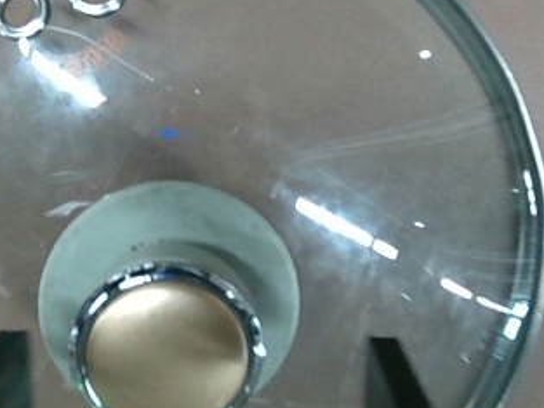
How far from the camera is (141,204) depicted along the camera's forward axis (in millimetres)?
179

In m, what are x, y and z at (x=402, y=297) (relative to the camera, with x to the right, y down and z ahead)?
(0.044, 0.031, 0.234)

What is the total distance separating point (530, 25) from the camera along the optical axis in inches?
8.37

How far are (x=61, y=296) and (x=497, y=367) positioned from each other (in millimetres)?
154

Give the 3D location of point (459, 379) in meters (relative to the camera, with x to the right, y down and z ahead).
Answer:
(0.065, 0.060, 0.246)

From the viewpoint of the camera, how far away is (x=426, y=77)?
0.213m

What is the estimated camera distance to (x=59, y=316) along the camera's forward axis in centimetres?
17.4

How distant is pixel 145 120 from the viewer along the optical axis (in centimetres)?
20.5

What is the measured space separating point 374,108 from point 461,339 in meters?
0.088

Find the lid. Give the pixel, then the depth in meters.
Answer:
[252, 103], 0.208 meters

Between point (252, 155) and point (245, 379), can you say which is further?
point (252, 155)

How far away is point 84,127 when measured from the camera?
0.667ft

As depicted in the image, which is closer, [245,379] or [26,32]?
[245,379]

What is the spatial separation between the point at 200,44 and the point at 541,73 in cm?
11.0

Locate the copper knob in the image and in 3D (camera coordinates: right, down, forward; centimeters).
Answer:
(167, 355), at (-2.4, 3.5, 15.9)

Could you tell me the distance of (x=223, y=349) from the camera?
0.160m

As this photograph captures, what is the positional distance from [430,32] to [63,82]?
0.375 feet

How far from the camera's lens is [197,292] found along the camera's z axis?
15.7 cm

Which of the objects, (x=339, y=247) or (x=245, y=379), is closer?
(x=245, y=379)
